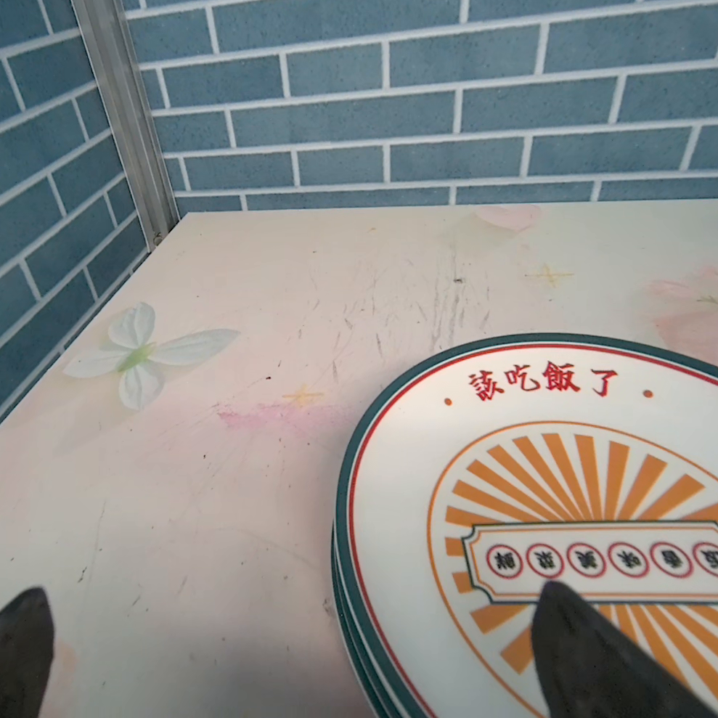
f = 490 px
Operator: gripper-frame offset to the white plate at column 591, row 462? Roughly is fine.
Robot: In the end effector's own frame, reaching the white plate at column 591, row 462 takes a move of 0.12 m right, 0.04 m down and 0.09 m forward.
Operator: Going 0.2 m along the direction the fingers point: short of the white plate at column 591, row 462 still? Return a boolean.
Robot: false
